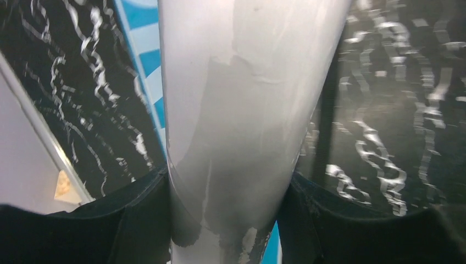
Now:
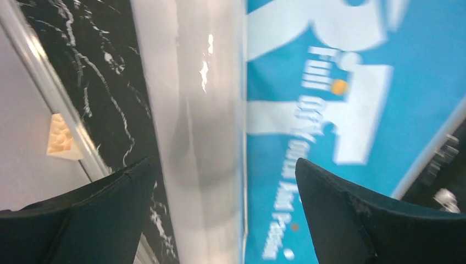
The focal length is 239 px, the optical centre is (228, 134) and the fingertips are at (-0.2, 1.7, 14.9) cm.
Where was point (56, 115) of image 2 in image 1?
[61, 172]
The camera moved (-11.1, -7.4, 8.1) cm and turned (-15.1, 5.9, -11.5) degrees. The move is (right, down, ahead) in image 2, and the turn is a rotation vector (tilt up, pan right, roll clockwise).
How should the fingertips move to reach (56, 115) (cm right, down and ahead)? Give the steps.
Same point in image 1: (61, 172)
Lens distortion: small
Corrected for the turn = (61, 172) rotated by (15.1, -5.9, 11.5) degrees = (21, 69)
Shift in y = 69 - 115 = -46 px
Pixels from centre = 69 - 134 = -65 px
Depth = (focal length · move down - pixels from centre · move ahead) / shift = (239 · (-7.4) - (-65) · 8.1) / (-46) = (-1768.6 - (-526.5)) / (-46) = -1242.1 / (-46) = 27.0 cm
Right of the camera ≈ -19.7 cm
Down from the camera ≈ -2.2 cm
From the fingertips = (right, down, depth) - fingertips = (-19.7, -2.2, 27.0) - (-0.2, 1.7, 14.9) = (-19.5, -3.9, 12.1) cm
Between the fingers? no
